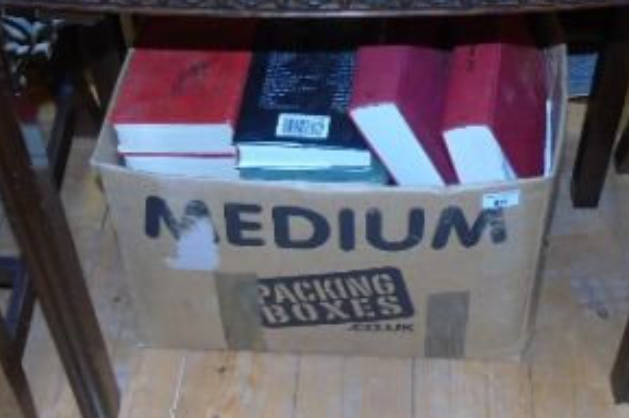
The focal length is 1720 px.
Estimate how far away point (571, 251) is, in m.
2.12
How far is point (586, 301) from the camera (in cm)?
206.3
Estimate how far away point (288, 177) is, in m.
1.77
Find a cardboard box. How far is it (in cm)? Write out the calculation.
Location: (334, 260)
Edge pixels: (125, 264), (538, 255)
Size in the image = √((538 - 125)² + (264 - 255)²) = 413 px
Physical size ≈ 44.0 cm
Distance from the camera = focal length · physical size / size in the image = 1720 · 44.0 / 413 = 183.2 cm
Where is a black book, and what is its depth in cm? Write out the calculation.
Location: (299, 103)
Edge pixels: (299, 25), (301, 168)
Size in the image = √((301 - 299)² + (168 - 25)²) = 143 px
Physical size ≈ 14.8 cm
Distance from the camera = focal length · physical size / size in the image = 1720 · 14.8 / 143 = 178.0 cm
